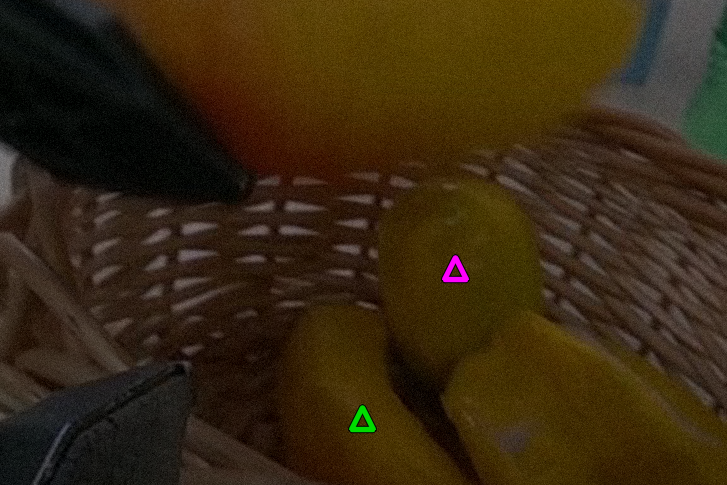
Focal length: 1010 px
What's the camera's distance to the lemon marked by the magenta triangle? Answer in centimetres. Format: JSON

{"answer_cm": 27.3}

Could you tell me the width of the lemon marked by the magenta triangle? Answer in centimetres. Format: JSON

{"answer_cm": 4.7}

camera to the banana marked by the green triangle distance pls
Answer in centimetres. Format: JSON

{"answer_cm": 25.2}

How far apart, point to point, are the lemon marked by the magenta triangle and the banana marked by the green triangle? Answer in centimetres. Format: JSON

{"answer_cm": 5.0}

